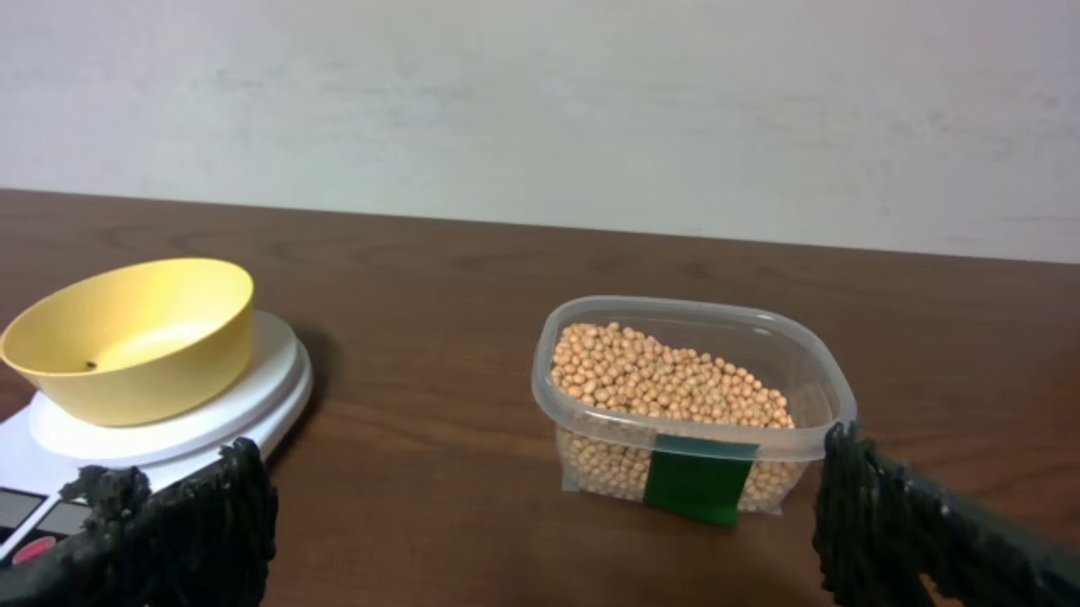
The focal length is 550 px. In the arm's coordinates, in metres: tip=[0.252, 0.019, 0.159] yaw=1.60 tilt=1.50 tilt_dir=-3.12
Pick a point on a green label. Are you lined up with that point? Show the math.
Green label: pixel (696, 478)
Where the gripper would land if lowered vertically: below the picture
Offset right in the picture ≈ 0.078 m
Offset up in the picture ≈ 0.124 m
Picture right, in the arm's axes = (cos(yaw), sin(yaw)) = (cos(1.60), sin(1.60)) = (-0.029, 1.000)
Picture up, in the arm's axes = (-sin(yaw), cos(yaw)) = (-1.000, -0.029)
Move = offset right × picture right + offset up × picture up = 0.078 × (-0.029, 1.000) + 0.124 × (-1.000, -0.029) = (-0.126, 0.074) m
New position = tip + move = (0.252, 0.019) + (-0.126, 0.074) = (0.126, 0.093) m
Distance to move = √((-0.126)² + 0.074²) = 0.146 m
Lined up (within 0.02 m)? 0.146 ≥ 0.02, so no
